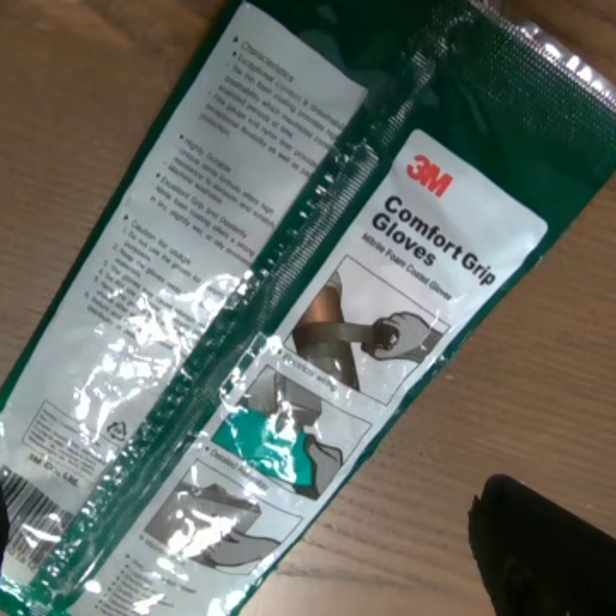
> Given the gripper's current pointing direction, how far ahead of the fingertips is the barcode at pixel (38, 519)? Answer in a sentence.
The approach depth from the fingertips to the barcode at pixel (38, 519) is about 93 mm.
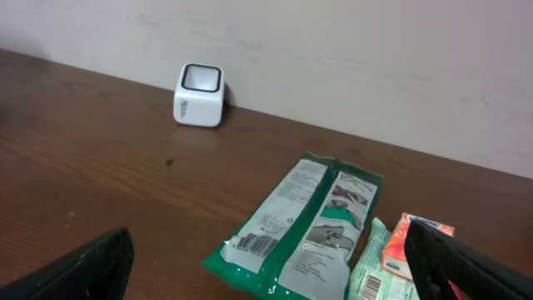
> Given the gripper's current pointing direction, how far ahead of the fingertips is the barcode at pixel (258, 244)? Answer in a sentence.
The approach depth from the fingertips to the barcode at pixel (258, 244) is about 143 mm.
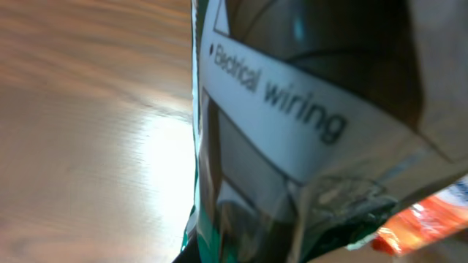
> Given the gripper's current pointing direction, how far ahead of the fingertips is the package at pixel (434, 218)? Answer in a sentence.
The approach depth from the fingertips to the package at pixel (434, 218) is about 54 mm.
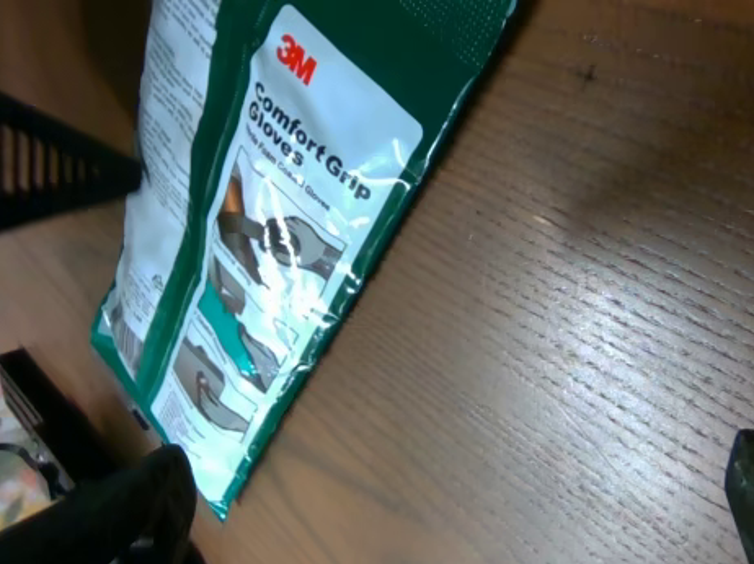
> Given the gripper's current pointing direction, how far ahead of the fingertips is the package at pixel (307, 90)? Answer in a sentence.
The approach depth from the fingertips to the package at pixel (307, 90) is about 98 mm.
